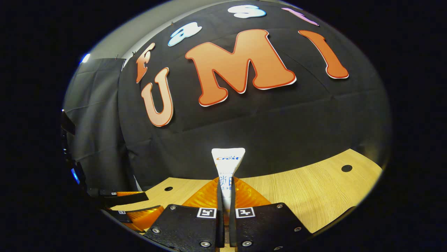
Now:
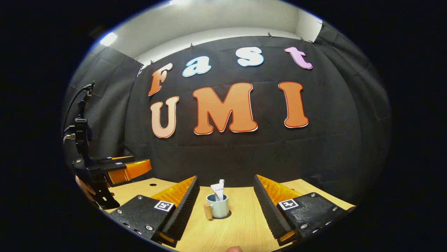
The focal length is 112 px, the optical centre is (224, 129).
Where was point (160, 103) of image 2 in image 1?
[150, 84]
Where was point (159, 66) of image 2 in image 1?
[141, 52]
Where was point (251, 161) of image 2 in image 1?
[299, 132]
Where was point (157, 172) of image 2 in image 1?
[172, 171]
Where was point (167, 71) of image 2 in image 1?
[151, 51]
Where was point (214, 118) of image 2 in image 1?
[225, 76]
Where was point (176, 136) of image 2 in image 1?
[177, 118]
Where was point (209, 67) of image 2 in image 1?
[200, 27]
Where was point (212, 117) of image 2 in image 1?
[221, 75]
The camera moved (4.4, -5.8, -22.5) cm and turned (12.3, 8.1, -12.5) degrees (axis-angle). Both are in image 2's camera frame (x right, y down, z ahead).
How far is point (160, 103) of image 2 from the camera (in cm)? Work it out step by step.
Same point in image 1: (150, 84)
Lens distortion: too large to triangulate
Estimated depth ~ 69.6 cm
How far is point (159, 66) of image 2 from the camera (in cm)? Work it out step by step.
Same point in image 1: (141, 52)
Lens distortion: too large to triangulate
Estimated depth ~ 74.4 cm
